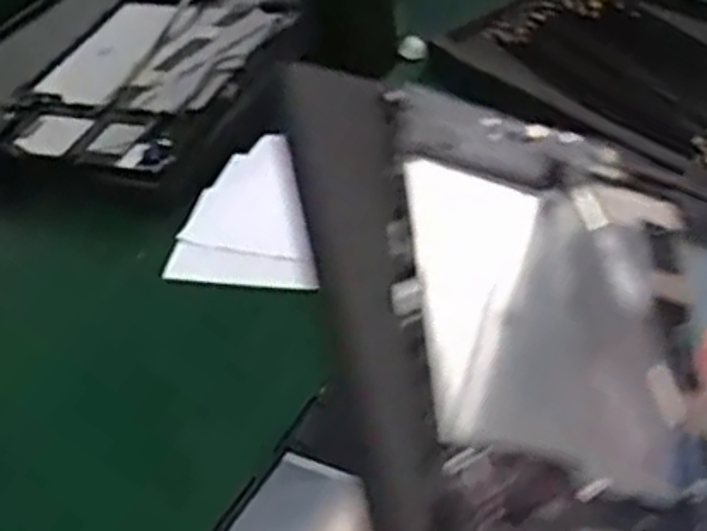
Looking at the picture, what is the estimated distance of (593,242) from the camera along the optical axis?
302mm

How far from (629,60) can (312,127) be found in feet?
1.076

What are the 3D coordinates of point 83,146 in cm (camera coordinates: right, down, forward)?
(-15.9, -6.8, 59.5)

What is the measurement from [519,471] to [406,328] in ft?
0.176

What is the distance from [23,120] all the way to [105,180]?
87 millimetres

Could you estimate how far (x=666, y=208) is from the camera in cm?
36.2

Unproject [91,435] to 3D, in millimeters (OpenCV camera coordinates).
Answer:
(-127, 84, 468)

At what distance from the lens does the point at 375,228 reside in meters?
0.288

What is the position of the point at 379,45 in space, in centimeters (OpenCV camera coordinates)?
(1.7, -13.4, 62.4)

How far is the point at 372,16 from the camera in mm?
611

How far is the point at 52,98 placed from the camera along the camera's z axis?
2.060 feet

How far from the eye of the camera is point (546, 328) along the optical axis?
280 mm

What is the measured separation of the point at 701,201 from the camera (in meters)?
0.376

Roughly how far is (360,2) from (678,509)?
441 mm

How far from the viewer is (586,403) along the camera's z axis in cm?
26.9

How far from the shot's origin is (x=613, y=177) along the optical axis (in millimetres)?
363
